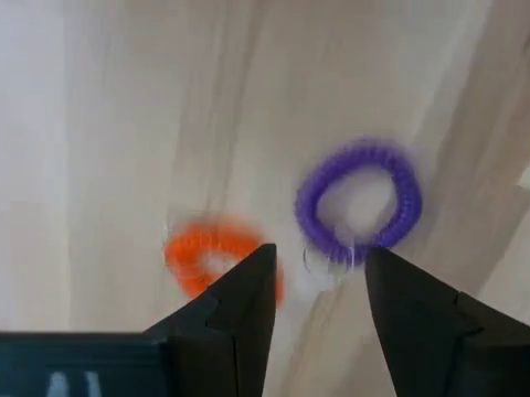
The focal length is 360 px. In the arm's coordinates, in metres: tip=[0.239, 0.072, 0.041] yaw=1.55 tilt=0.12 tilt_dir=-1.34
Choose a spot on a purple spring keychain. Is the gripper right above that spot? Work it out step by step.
Purple spring keychain: pixel (367, 153)
Going straight down, the gripper lands at: (332, 207)
Gap right in the image ≈ 0.012 m
Gap up in the image ≈ 0.024 m
Image right, in the arm's axes = (cos(yaw), sin(yaw)) = (cos(1.55), sin(1.55)) = (0.021, 1.000)
Image up, in the arm's axes = (-sin(yaw), cos(yaw)) = (-1.000, 0.021)
Move = gap right · image right + gap up · image up = 0.012 · (0.021, 1.000) + 0.024 · (-1.000, 0.021) = (-0.024, 0.013) m
Goal = tip + move = (0.239, 0.072) + (-0.024, 0.013) = (0.215, 0.085) m
Distance to move = √((-0.024)² + 0.013²) = 0.027 m
Lined up (within 0.02 m)? 0.027 ≥ 0.02, so no
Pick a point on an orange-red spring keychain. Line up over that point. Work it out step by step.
Orange-red spring keychain: pixel (224, 237)
Going straight down, the gripper lands at: (332, 207)
Gap right in the image ≈ -0.049 m
Gap up in the image ≈ -0.017 m
Image right, in the arm's axes = (cos(yaw), sin(yaw)) = (cos(1.55), sin(1.55)) = (0.021, 1.000)
Image up, in the arm's axes = (-sin(yaw), cos(yaw)) = (-1.000, 0.021)
Move = gap right · image right + gap up · image up = -0.049 · (0.021, 1.000) + (-0.017) · (-1.000, 0.021) = (0.016, -0.049) m
Goal = tip + move = (0.239, 0.072) + (0.016, -0.049) = (0.255, 0.023) m
Distance to move = √(0.016² + (-0.049)²) = 0.052 m
Lined up to begin with (within 0.02 m)? 0.052 ≥ 0.02, so no
